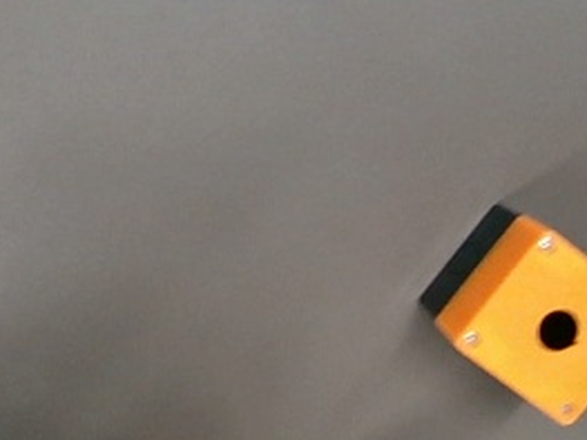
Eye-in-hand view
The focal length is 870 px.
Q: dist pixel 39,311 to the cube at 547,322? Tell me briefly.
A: 10.4 inches
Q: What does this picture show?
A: An orange box with a black base, a round dark hole in its face and screws at its corners sits on a plain grey surface, partly cut off by the right edge of the picture.
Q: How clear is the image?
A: The image is somewhat soft and grainy, with dim, uneven lighting.
